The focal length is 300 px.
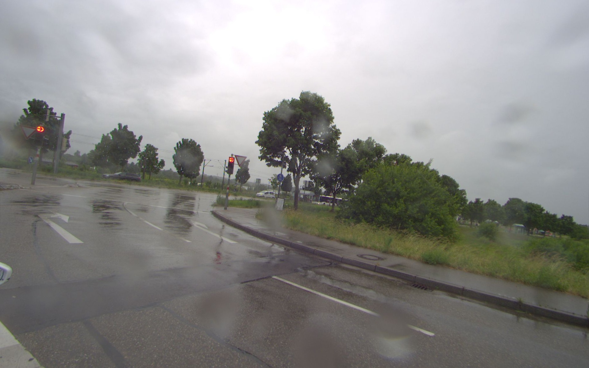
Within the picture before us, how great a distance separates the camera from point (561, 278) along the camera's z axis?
7330 mm

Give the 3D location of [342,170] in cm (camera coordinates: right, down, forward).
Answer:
(483, -223, 3157)

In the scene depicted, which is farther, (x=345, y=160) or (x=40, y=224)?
(x=345, y=160)

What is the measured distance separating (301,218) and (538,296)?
10.2 metres

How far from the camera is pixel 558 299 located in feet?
21.7

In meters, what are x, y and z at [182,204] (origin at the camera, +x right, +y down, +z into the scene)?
(-7.60, 0.78, 20.26)

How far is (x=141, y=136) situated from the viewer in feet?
169

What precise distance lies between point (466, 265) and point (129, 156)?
53.5 meters

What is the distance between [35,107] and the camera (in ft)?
143

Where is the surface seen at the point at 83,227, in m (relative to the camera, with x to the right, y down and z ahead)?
(-5.45, 0.86, 7.78)

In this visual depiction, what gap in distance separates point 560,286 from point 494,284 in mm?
1568

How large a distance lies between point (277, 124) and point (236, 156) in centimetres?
491

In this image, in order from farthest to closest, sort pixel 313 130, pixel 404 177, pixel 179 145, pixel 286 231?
1. pixel 179 145
2. pixel 313 130
3. pixel 404 177
4. pixel 286 231

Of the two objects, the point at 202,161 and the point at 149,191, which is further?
the point at 202,161

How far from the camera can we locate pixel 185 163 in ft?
188

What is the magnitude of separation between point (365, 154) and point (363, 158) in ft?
2.48

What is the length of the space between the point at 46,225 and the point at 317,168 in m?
21.3

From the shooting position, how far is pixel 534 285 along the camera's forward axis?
24.5 ft

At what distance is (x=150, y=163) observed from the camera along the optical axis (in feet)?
217

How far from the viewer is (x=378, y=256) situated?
9181 millimetres

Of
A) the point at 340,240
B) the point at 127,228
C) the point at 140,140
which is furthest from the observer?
the point at 140,140

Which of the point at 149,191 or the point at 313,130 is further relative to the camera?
the point at 149,191

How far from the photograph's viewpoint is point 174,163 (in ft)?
189
